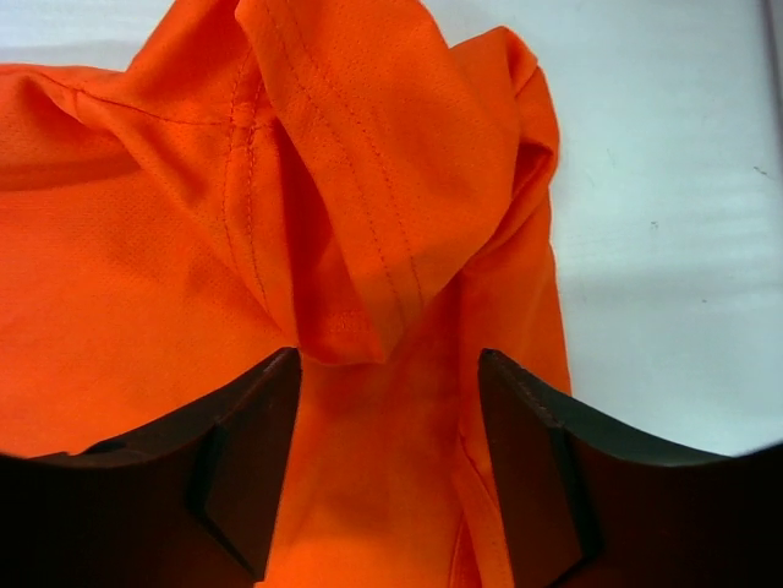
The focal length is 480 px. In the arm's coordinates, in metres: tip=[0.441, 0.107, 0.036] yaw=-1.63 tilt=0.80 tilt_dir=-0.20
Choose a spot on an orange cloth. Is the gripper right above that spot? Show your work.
Orange cloth: pixel (240, 150)
Going straight down, the gripper lands at: (387, 359)
Error right in the picture ≈ -0.043 m
Error up in the picture ≈ 0.065 m
Picture right, in the arm's axes = (cos(yaw), sin(yaw)) = (cos(-1.63), sin(-1.63)) = (-0.059, -0.998)
Picture up, in the arm's axes = (-sin(yaw), cos(yaw)) = (0.998, -0.059)
Move = error right × picture right + error up × picture up = -0.043 × (-0.059, -0.998) + 0.065 × (0.998, -0.059) = (0.067, 0.039) m
New position = tip + move = (0.441, 0.107) + (0.067, 0.039) = (0.508, 0.146) m
Length of the move = √(0.067² + 0.039²) = 0.078 m
Lined up (within 0.02 m)? 0.078 ≥ 0.02, so no
